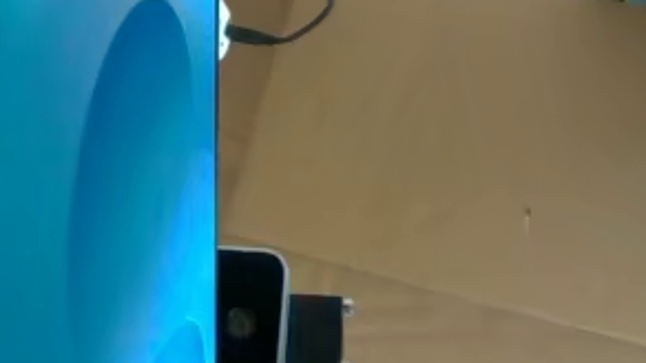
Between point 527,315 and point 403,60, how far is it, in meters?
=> 0.350m
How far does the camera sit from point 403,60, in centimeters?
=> 93.5cm
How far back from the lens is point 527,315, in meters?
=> 0.860m
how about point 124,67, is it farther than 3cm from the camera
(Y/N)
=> Y
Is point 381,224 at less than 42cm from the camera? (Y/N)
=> N
